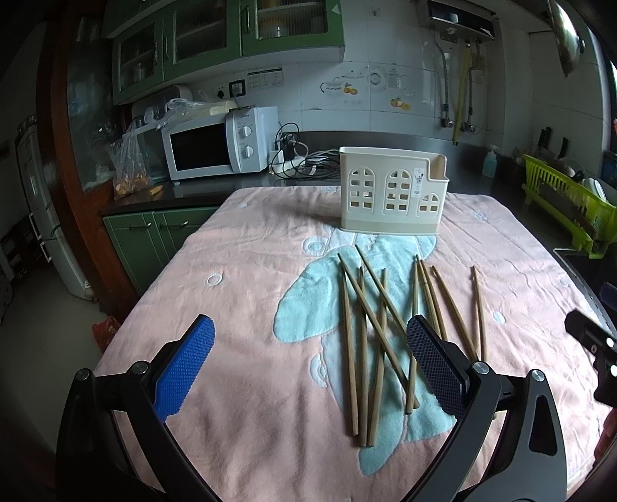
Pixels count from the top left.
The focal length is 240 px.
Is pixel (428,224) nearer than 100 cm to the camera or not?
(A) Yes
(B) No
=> A
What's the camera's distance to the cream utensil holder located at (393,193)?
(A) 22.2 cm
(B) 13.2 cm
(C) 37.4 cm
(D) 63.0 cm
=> C
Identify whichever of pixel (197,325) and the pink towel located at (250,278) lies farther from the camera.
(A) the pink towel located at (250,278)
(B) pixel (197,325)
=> A
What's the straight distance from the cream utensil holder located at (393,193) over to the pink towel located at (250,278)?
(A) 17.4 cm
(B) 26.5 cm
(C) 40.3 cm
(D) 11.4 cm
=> B
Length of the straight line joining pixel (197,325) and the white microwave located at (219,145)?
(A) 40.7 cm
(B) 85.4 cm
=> B
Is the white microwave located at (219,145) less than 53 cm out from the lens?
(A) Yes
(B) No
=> B
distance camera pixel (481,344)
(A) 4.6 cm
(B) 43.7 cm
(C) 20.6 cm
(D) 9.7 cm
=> C
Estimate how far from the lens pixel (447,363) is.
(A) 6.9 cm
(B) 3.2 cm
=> A
